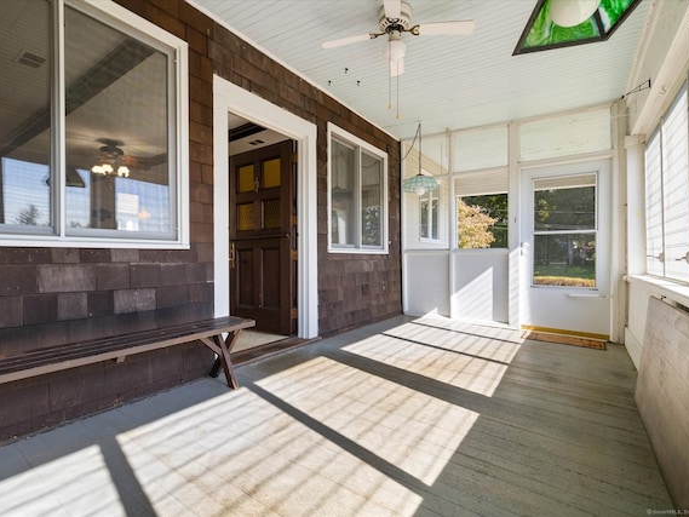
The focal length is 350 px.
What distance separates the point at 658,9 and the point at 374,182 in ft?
11.2

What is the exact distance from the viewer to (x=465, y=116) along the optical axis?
5083 millimetres

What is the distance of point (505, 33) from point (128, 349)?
3.91m

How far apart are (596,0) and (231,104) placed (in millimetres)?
2711

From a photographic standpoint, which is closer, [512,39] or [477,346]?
[512,39]

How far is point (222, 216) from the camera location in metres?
3.02

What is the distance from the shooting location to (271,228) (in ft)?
14.5

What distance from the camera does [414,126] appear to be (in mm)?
5512

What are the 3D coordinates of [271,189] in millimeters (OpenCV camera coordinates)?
(-927, -873, 4403)

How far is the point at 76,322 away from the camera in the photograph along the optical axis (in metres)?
2.10

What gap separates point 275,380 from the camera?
289 centimetres

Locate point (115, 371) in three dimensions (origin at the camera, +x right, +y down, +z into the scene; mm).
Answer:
(-1539, 755, 2284)

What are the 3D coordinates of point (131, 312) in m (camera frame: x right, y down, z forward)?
(-1.48, 0.38, 2.37)

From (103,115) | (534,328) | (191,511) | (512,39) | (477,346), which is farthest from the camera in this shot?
(534,328)

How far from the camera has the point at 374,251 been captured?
5382mm

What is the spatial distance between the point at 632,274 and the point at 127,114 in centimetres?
530

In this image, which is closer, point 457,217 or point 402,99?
point 402,99

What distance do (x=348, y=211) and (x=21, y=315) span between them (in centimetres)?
368

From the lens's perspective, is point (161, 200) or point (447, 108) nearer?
point (161, 200)

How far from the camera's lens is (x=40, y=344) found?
76.5 inches

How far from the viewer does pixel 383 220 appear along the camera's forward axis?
18.5 ft

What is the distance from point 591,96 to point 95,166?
5.32 m

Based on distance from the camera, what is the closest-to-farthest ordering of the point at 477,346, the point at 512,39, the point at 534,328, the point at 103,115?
1. the point at 103,115
2. the point at 512,39
3. the point at 477,346
4. the point at 534,328
